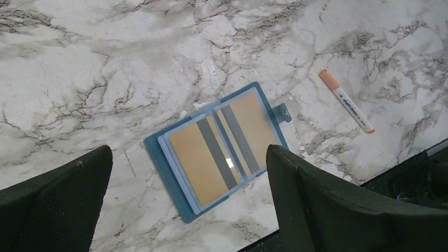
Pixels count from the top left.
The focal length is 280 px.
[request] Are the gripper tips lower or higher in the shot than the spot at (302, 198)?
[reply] Higher
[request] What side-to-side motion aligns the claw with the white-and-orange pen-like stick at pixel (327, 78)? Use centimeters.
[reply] Right: 18.3 centimeters
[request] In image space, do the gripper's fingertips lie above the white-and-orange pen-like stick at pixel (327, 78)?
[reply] No
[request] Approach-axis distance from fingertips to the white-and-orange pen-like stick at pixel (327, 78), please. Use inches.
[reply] 8.0 inches
